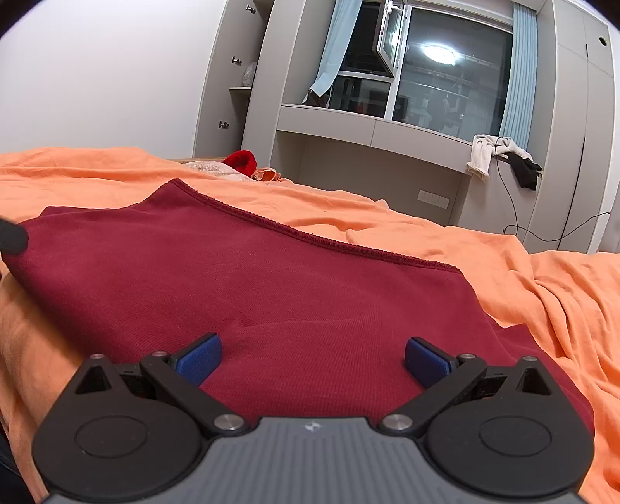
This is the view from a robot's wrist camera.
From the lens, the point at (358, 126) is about 1.65 metres away.
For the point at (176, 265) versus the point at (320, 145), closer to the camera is the point at (176, 265).
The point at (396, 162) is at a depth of 2.11 metres.
